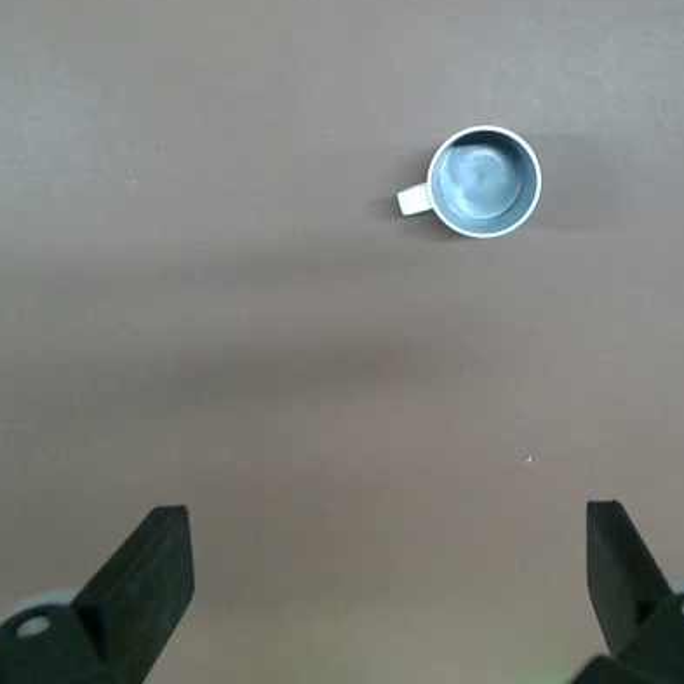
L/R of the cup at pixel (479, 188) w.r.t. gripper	Right
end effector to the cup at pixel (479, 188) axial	434 mm
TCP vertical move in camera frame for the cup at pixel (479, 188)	Up
